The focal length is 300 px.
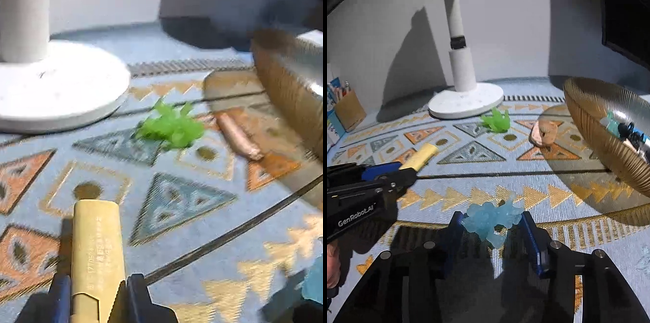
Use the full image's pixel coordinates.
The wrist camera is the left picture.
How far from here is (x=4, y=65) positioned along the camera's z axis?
240 millimetres

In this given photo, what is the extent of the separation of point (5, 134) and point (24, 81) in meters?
0.056

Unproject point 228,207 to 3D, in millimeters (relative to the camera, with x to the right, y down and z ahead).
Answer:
(45, 29, 192)

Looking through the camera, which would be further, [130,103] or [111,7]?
[111,7]

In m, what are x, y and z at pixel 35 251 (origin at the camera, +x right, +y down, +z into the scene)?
(-0.063, 0.045, 0.136)

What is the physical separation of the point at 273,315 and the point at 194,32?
40.4 centimetres

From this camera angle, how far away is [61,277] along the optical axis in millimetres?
103

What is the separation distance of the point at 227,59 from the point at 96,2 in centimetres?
19.7

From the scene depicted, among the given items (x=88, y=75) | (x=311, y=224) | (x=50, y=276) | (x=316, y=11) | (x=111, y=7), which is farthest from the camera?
(x=316, y=11)

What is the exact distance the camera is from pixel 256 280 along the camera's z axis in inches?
6.12

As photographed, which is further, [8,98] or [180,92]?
[180,92]

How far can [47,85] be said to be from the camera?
227 mm

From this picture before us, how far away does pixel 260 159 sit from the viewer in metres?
0.243

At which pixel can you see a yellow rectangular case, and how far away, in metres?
[99,270], 0.115 metres

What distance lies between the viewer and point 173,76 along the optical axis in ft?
1.051

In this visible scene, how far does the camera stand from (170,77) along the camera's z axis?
31.7 cm

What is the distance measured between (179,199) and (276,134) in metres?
0.152

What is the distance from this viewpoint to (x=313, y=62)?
384 mm
